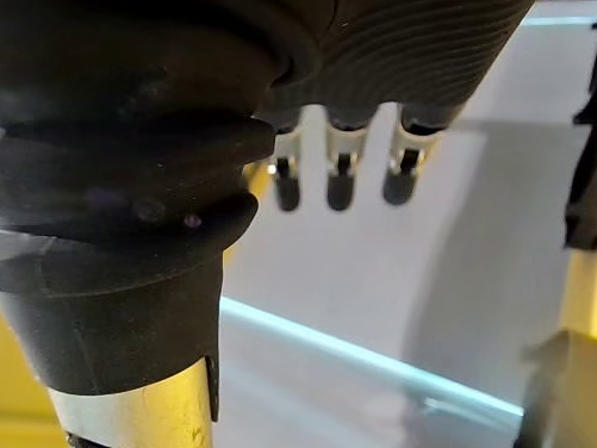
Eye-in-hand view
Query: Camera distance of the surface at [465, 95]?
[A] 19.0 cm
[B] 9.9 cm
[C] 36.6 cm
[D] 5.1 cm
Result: B
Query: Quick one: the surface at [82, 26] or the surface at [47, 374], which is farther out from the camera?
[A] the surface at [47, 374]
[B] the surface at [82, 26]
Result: A
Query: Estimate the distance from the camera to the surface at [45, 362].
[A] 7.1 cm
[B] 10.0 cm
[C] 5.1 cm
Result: A
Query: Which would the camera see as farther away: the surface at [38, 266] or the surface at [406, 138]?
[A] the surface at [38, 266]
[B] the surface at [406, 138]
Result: B
